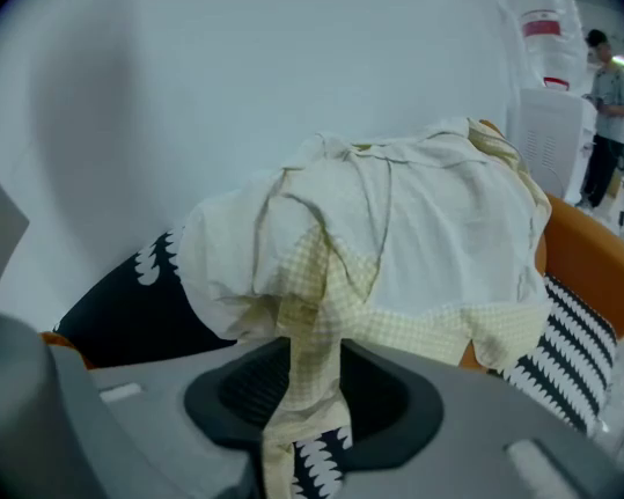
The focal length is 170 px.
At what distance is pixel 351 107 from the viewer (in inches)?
9.71

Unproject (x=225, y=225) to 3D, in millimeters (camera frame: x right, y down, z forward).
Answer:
(-73, -21, 139)

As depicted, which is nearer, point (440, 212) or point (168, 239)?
point (440, 212)

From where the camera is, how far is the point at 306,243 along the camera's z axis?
0.123 m

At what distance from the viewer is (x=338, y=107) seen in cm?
24.0

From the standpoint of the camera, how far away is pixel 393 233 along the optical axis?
12.2 centimetres

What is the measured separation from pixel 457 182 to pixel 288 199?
0.150m

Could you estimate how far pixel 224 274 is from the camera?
0.438ft

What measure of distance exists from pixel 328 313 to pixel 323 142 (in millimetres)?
162

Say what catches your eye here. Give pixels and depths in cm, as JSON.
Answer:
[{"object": "cloth", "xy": [406, 224], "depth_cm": 12.2}]

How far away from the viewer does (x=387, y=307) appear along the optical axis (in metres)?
0.116

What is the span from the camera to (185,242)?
14.8 cm

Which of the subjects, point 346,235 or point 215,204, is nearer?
point 346,235

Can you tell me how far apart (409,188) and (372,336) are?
0.121 m

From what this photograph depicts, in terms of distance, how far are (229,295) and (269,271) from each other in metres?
0.043

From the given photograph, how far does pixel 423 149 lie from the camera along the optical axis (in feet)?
0.464

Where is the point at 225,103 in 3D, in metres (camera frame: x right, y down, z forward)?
(-0.120, -0.199, 0.186)

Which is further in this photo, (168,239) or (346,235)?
(168,239)
